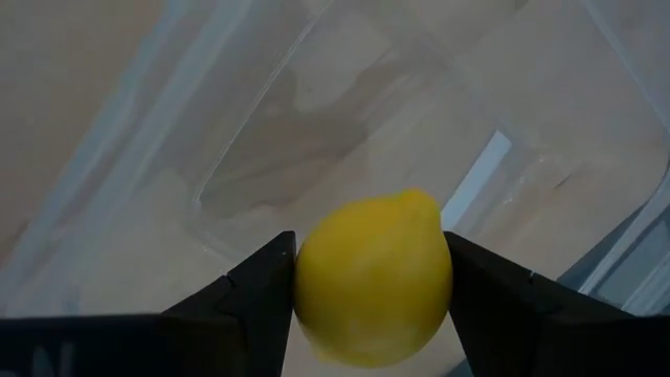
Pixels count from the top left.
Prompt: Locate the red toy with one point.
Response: not in this picture

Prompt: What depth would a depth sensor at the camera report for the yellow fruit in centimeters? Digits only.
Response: 8.3

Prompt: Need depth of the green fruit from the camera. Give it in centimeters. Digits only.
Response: no green fruit in view

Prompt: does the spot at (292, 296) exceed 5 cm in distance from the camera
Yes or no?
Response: yes

